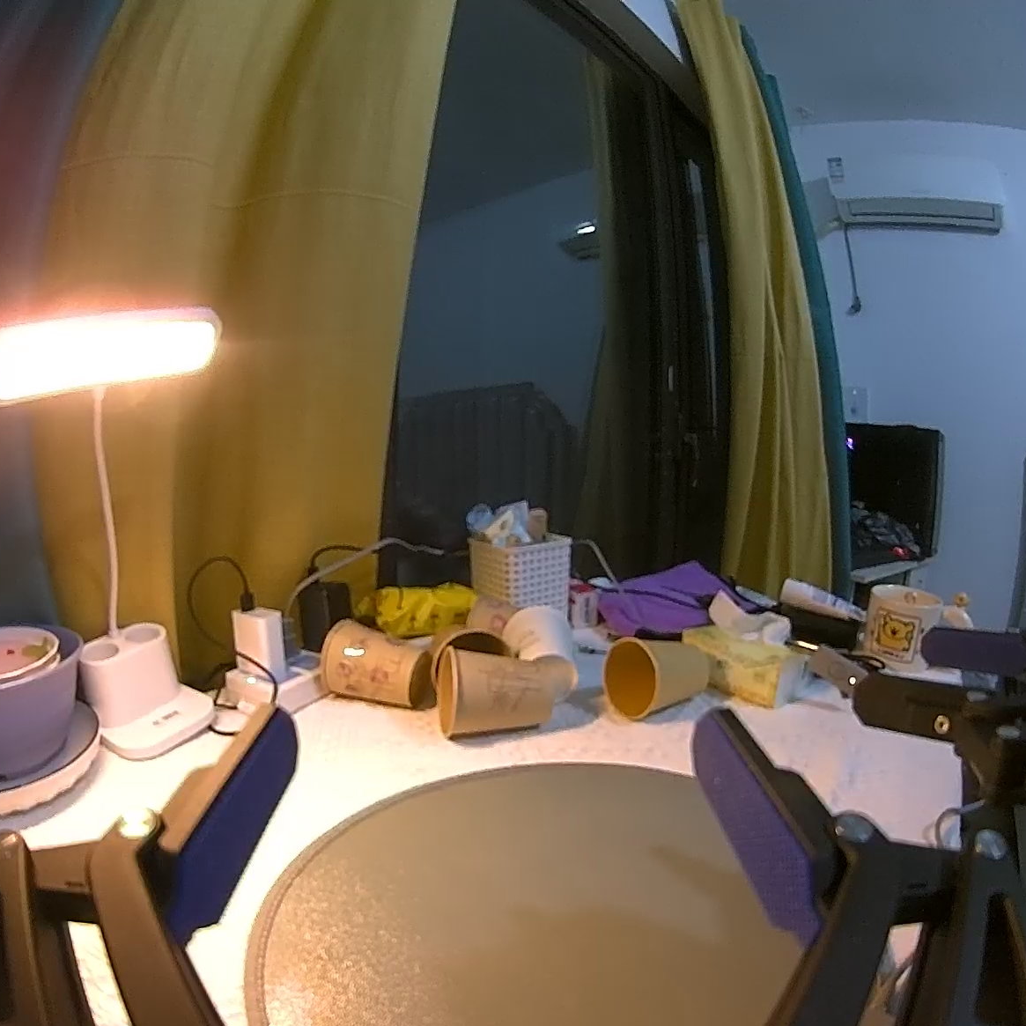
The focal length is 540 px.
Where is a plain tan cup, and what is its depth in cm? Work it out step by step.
Position in the image: (651, 676)
Endpoints: (653, 714), (659, 640)
Span in pixels = √((659 - 653)² + (714 - 640)²) = 74 px
Physical span ≈ 6.2 cm
Distance = focal length · physical span / span in pixels = 540 · 6.2 / 74 = 45.2 cm
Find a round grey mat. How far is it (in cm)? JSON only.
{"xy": [530, 952], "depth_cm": 20.0}
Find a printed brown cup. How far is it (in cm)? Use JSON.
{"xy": [501, 692], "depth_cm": 40.0}
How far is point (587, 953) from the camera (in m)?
0.198
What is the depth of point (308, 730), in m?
0.415
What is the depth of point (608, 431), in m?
1.324
